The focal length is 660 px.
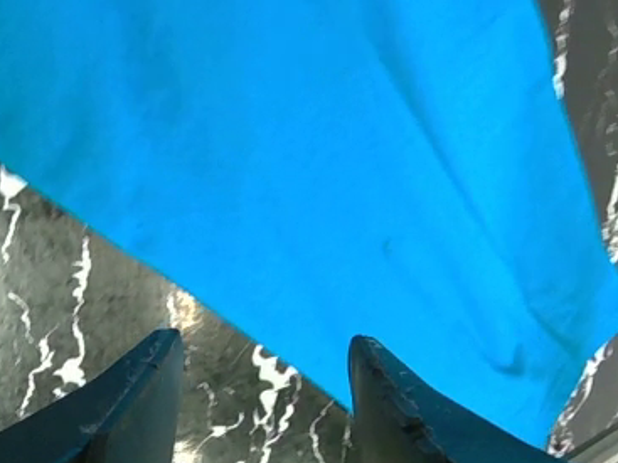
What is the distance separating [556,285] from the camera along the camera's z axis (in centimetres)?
42.4

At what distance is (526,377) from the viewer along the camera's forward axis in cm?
42.1

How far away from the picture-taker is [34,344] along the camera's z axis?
0.212 meters

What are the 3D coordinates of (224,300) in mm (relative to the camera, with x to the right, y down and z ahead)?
(-32, 27, 250)

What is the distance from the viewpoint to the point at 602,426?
0.572m

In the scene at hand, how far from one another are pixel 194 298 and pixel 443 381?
0.183m

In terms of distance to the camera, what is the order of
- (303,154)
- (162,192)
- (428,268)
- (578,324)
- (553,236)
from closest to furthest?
1. (162,192)
2. (303,154)
3. (428,268)
4. (553,236)
5. (578,324)

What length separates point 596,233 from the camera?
1.439 ft

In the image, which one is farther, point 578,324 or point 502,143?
point 578,324

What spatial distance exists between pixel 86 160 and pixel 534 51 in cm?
23.0

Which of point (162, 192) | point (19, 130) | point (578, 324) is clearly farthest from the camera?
point (578, 324)

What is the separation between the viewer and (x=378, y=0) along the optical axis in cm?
25.2

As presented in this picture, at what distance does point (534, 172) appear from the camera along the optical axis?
0.371 meters

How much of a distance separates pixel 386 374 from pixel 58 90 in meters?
0.134

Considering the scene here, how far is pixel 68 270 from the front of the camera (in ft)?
0.699

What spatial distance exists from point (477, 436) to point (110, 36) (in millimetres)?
160

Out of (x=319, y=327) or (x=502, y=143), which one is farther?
(x=502, y=143)

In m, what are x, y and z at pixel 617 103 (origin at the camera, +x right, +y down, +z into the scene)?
(0.191, -0.079, 0.420)

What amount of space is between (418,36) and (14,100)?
0.533 feet

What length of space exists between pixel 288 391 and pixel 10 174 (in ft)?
0.531

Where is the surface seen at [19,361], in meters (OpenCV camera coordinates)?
(-0.096, 0.043, 0.210)

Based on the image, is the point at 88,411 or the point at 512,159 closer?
the point at 88,411

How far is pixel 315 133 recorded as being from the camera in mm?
254
